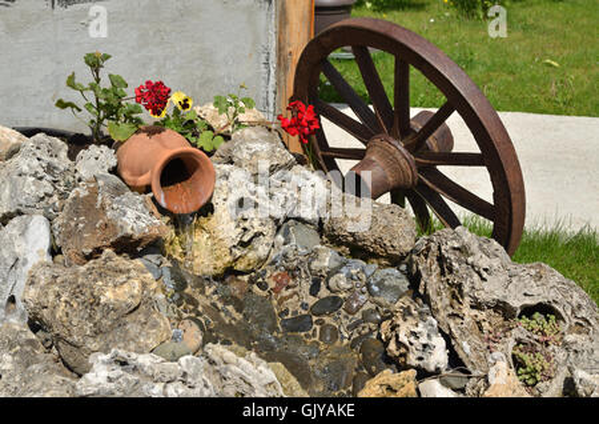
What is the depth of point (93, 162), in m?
3.207
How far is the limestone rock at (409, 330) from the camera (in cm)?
264.1
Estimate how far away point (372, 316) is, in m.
2.955
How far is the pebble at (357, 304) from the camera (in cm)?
300.8
